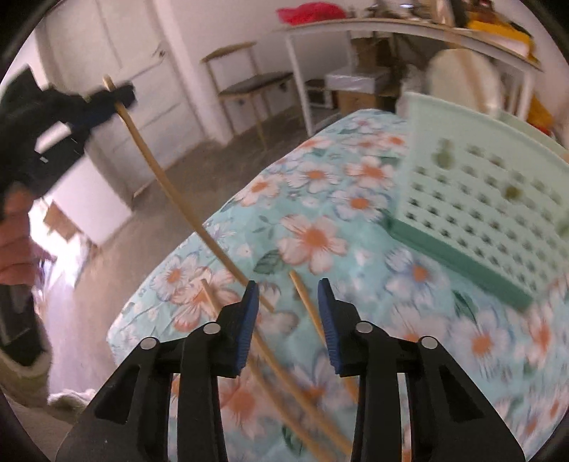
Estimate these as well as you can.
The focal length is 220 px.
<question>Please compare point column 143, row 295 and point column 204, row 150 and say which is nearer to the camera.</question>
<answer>point column 143, row 295</answer>
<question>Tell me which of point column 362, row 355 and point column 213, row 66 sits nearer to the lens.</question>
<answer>point column 362, row 355</answer>
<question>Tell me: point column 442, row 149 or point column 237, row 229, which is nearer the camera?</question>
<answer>point column 442, row 149</answer>
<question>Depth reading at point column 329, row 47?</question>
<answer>146.3 centimetres</answer>
